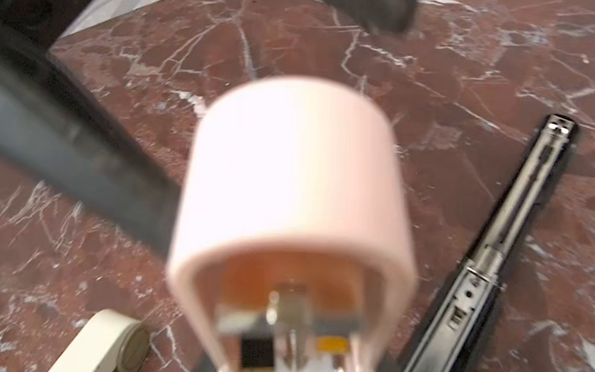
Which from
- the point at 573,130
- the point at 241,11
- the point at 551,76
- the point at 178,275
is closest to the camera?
the point at 178,275

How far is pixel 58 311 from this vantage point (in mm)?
303

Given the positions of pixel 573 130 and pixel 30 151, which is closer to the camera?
pixel 30 151

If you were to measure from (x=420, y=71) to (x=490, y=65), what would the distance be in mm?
64

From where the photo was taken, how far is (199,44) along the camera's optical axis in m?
0.478

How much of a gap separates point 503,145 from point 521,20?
0.171 meters

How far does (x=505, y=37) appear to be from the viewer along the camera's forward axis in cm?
42.8

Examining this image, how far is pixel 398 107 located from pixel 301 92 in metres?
0.360

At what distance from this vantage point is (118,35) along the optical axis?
19.98 inches

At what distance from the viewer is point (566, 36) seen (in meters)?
0.420

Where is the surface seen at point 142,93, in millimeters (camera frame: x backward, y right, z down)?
(-435, -154, -87)

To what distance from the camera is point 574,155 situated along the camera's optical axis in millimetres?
336

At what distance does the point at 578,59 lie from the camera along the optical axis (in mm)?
398

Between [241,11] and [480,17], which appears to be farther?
[241,11]

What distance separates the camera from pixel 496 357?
0.855 feet

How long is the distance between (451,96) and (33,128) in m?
0.374

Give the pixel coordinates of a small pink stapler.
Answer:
(292,190)

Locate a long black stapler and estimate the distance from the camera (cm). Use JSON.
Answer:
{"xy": [497, 259], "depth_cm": 26.6}

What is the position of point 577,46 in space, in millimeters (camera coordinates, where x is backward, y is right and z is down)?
(-409, 260, -123)
